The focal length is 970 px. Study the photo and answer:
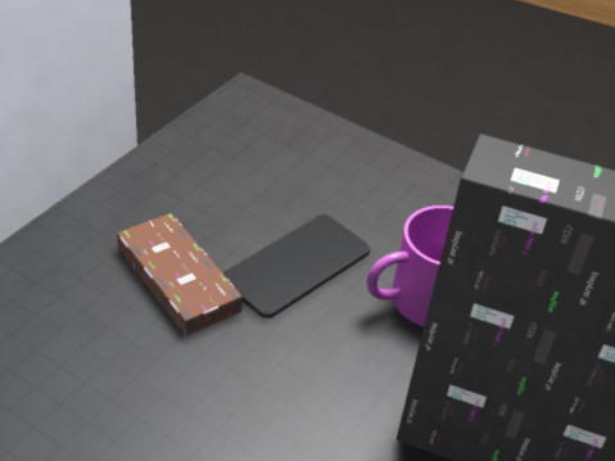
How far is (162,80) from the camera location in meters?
2.761

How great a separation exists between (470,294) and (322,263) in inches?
11.61

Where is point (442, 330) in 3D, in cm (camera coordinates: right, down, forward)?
(10.1, 7.5, 73.2)

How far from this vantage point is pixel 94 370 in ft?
2.825

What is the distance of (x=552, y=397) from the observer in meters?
0.734

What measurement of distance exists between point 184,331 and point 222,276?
0.068 meters

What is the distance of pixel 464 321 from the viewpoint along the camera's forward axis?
2.357ft

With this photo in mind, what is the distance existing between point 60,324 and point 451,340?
1.234 ft

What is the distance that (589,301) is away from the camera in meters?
0.665

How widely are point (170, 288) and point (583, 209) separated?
1.394ft

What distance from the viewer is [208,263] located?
0.943 m

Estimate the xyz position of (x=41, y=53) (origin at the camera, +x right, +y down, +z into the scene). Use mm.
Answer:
(-328, -219, 1195)

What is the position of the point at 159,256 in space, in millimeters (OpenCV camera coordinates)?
(-144, 25, 945)

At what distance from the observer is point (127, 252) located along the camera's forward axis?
3.142 ft

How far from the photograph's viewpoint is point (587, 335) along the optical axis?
0.685m

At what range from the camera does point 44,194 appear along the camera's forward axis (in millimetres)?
1319
